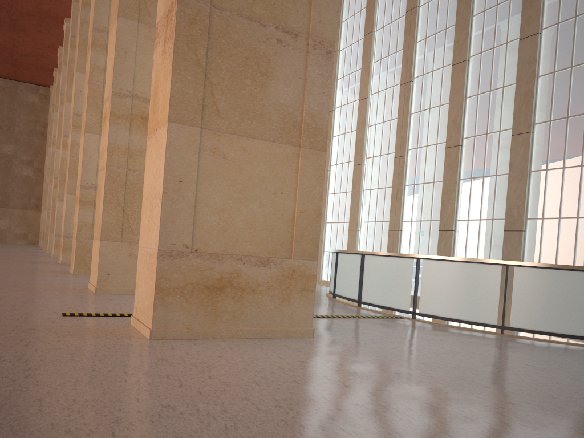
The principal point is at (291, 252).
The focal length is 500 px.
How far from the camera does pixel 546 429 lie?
5119 millimetres

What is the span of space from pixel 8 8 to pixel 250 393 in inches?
1624

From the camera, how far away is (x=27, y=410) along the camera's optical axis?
4.51 m

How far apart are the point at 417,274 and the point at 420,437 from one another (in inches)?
370

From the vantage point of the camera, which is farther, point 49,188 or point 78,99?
point 49,188

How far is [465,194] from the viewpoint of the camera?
2042 cm

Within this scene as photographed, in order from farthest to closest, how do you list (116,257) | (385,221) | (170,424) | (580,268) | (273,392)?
(385,221)
(116,257)
(580,268)
(273,392)
(170,424)

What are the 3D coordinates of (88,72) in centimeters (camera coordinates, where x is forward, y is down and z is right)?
(1985, -705, -800)

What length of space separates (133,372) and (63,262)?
21737 millimetres

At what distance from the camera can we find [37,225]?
55.4m

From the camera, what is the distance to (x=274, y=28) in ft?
29.4

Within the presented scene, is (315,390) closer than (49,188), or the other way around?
(315,390)

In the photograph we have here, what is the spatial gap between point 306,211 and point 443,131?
47.7ft

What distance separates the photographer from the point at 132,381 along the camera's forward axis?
5.69 metres

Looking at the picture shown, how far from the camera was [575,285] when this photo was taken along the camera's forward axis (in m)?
11.4

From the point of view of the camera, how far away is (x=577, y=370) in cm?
837

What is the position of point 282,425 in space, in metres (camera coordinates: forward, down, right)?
(4.65, 1.59, -0.09)

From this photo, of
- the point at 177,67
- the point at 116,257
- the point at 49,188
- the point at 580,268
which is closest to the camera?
the point at 177,67

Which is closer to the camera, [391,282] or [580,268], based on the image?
[580,268]

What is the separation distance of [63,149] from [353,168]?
1804cm

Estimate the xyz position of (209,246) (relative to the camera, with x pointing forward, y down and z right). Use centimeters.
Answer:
(856, -9, -140)

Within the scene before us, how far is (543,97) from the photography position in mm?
17608

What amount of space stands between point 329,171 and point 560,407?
961 inches
